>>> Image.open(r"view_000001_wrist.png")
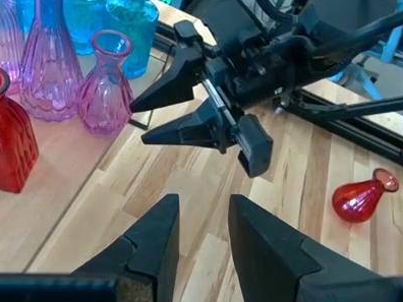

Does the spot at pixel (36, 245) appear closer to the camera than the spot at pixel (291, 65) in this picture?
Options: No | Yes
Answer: Yes
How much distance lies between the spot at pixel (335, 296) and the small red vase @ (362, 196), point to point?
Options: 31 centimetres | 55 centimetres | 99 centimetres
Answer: 55 centimetres
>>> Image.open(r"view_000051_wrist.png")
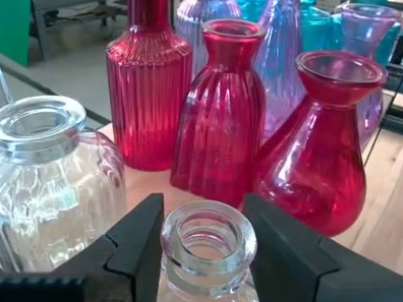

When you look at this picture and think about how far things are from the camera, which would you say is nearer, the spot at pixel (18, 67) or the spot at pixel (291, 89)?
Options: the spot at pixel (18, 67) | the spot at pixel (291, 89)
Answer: the spot at pixel (291, 89)
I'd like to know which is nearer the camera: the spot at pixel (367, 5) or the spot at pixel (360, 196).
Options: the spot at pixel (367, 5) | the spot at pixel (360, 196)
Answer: the spot at pixel (360, 196)
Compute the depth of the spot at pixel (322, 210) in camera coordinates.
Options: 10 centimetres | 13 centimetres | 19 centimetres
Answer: 19 centimetres
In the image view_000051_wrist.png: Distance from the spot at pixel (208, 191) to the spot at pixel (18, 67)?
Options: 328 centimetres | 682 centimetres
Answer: 328 centimetres
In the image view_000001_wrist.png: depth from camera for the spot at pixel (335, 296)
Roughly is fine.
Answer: 5 centimetres
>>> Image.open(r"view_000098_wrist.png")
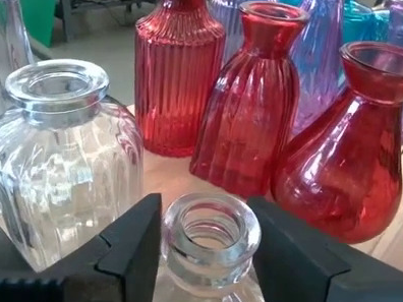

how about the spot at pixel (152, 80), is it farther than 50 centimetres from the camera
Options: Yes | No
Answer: No
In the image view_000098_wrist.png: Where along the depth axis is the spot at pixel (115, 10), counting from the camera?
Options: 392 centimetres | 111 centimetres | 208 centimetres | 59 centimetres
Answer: 392 centimetres
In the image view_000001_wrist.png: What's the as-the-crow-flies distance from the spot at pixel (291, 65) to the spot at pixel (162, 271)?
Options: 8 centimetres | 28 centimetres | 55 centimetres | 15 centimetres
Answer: 28 centimetres
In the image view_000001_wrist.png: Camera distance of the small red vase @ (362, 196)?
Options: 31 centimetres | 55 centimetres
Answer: 55 centimetres
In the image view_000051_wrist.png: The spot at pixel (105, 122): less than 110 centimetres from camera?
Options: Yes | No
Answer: No
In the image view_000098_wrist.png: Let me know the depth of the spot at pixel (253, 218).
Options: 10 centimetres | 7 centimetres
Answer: 10 centimetres
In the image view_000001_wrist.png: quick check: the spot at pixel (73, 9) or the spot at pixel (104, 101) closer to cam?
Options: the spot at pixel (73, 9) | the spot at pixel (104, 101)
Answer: the spot at pixel (104, 101)
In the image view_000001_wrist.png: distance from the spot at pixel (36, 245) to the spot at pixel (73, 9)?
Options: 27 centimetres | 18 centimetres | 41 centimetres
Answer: 27 centimetres
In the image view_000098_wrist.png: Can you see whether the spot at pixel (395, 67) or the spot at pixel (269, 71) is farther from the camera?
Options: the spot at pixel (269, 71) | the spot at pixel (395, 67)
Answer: the spot at pixel (269, 71)
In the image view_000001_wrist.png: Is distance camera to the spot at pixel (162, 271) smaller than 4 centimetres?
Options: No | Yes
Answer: No
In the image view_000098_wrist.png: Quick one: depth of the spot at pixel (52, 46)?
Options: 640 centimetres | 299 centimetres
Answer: 299 centimetres
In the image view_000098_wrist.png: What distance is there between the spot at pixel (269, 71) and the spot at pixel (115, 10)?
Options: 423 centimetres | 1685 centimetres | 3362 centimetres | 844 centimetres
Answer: 423 centimetres
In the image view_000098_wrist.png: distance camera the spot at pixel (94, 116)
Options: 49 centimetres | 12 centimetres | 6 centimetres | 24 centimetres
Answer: 12 centimetres
